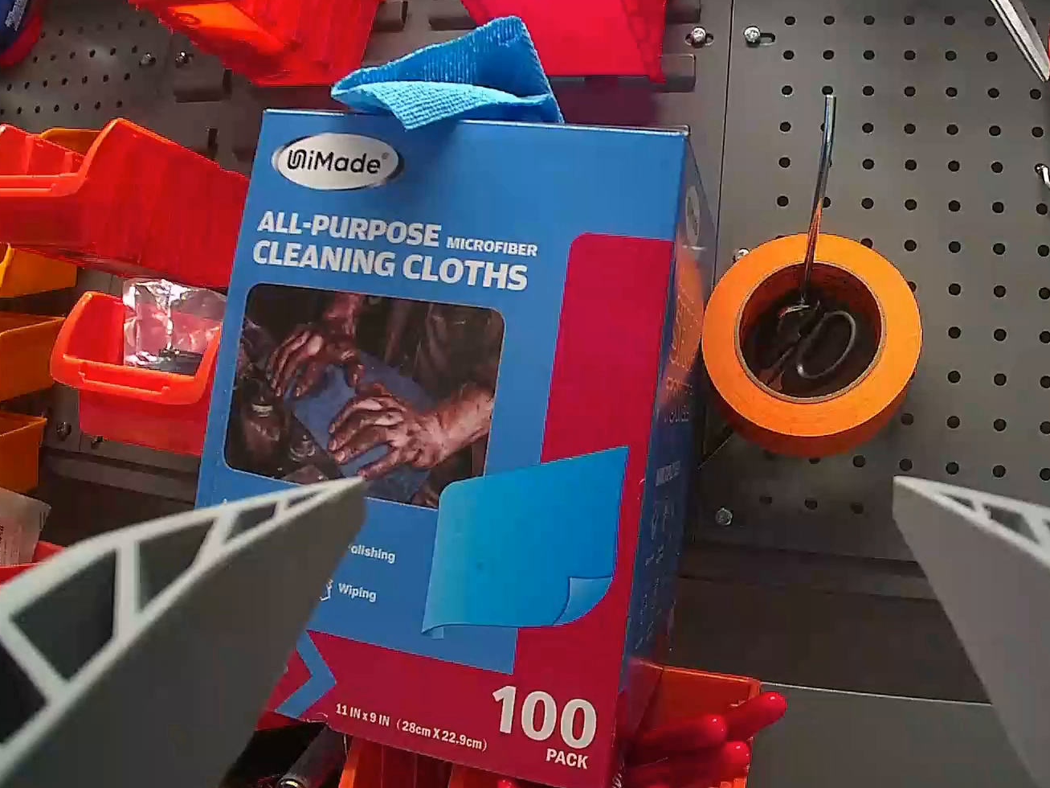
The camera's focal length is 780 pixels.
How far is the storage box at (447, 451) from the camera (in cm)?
28.6
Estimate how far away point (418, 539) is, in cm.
27.5
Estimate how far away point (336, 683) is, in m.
0.272
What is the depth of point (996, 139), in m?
0.460
